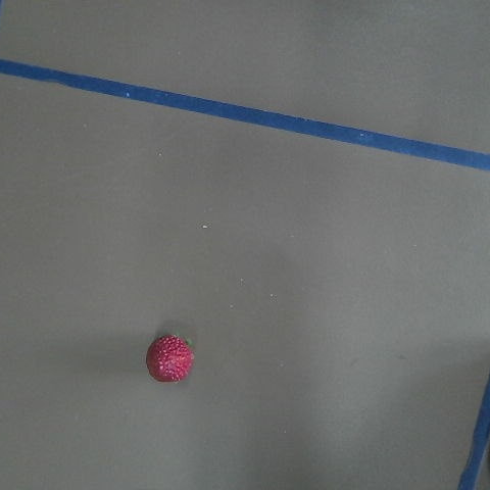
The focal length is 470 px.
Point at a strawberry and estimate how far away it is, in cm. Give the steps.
Pixel: (169, 357)
Opposite edges: (146, 358), (192, 358)
Span in the image = 192 − 146 = 46 px
True span ≈ 3.1 cm
Depth = focal length × true span ÷ span in the image = 470 × 3.1 ÷ 46 = 31.7 cm
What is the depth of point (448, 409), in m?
0.315
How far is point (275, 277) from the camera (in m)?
0.325
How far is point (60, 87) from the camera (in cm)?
33.6
